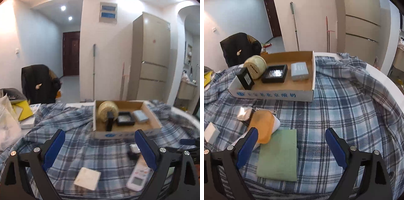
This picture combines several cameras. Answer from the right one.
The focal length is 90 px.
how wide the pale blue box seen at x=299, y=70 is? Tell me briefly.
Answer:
Around 4.7 cm across.
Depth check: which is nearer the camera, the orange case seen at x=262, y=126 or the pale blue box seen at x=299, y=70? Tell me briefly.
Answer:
Should be the orange case.
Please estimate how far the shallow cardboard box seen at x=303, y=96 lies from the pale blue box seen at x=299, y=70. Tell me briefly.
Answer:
Estimated: 9.2 cm.
